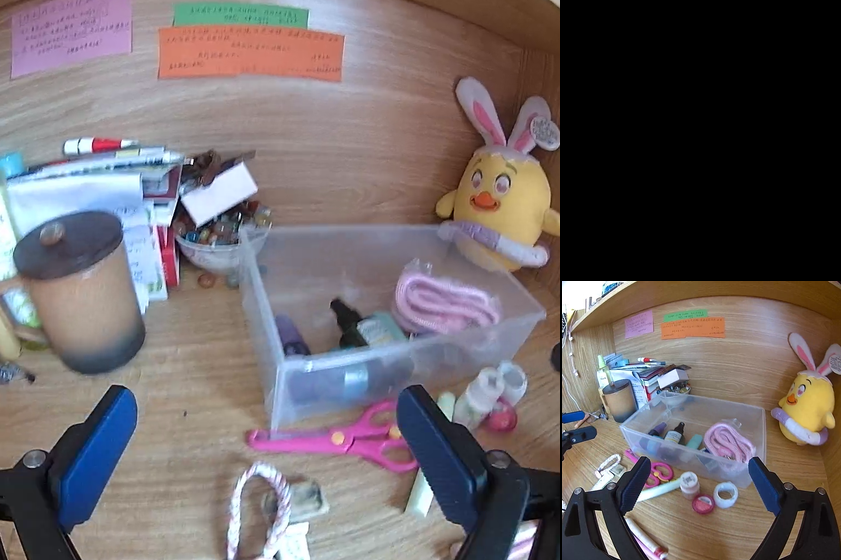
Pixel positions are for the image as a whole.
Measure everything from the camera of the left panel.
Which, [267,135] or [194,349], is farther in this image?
[267,135]

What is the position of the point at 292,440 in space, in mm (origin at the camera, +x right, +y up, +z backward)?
(9, -110, -212)

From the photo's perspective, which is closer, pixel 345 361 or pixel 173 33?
pixel 345 361

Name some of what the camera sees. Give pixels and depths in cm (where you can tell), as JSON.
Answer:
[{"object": "clear bin", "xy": [376, 363]}, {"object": "bench", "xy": [180, 380], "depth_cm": 25.4}]

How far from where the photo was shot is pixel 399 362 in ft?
0.688

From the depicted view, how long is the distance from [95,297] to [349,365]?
0.176m

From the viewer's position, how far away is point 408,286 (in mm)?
335

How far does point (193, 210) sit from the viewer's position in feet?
1.056

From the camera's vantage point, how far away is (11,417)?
194 millimetres

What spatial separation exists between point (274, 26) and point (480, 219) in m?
0.346

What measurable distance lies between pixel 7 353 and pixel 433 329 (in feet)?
1.339

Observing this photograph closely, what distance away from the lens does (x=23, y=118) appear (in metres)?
0.268

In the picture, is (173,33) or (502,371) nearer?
(502,371)

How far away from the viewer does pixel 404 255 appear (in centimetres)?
36.3

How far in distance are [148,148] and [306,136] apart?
7.45 inches

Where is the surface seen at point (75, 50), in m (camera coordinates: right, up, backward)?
(-0.217, 0.253, -0.248)

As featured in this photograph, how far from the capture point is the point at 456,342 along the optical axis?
216 millimetres

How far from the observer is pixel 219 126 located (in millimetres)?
354
